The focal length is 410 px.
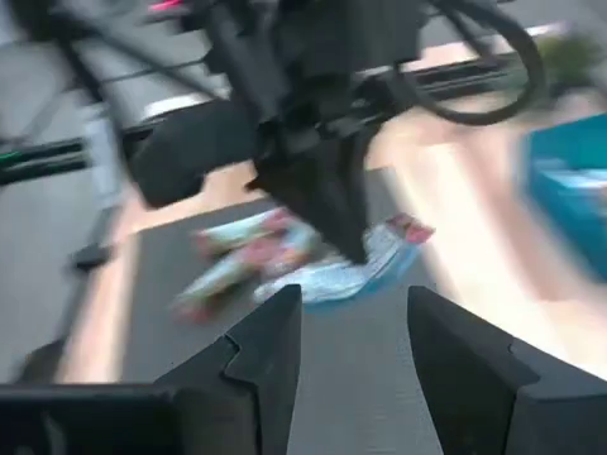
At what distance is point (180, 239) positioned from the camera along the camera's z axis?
54.8cm

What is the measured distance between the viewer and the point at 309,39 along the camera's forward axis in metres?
0.20

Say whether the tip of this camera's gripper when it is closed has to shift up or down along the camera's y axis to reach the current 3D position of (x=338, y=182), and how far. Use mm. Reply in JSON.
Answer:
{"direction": "up", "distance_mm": 43}

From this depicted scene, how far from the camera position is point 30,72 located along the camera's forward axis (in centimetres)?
295.7

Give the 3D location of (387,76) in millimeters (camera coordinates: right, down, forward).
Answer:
(51, -92, 249)

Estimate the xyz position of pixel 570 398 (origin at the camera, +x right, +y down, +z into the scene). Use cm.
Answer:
(3.2, 2.0, 4.7)

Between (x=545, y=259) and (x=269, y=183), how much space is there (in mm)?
344

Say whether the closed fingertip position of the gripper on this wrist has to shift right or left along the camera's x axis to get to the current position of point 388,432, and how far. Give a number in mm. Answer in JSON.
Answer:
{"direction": "right", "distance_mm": 58}

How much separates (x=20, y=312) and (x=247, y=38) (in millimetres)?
1820

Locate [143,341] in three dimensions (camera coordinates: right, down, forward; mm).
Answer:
(-174, 125, 452)

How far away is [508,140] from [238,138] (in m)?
0.51

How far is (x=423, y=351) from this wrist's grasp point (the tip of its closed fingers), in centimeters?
2.3

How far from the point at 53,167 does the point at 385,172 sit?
1.786 feet

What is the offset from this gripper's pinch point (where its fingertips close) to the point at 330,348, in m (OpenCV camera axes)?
(0.013, 0.100, 0.297)

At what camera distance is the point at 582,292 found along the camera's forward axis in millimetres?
395

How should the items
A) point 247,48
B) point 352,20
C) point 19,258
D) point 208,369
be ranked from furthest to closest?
point 19,258, point 247,48, point 352,20, point 208,369

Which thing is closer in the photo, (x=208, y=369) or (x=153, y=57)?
(x=208, y=369)

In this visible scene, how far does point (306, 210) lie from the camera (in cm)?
23.0

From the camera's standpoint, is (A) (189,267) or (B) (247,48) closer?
(B) (247,48)

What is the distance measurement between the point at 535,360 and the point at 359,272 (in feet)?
0.55

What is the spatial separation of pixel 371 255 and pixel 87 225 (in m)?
0.51

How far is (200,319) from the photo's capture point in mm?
453

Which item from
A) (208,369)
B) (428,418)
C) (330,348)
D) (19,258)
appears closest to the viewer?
(208,369)

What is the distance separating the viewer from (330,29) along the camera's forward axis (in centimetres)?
18.9

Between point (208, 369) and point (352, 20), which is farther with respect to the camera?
point (352, 20)

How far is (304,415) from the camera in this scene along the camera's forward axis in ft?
1.21

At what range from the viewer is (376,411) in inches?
14.07
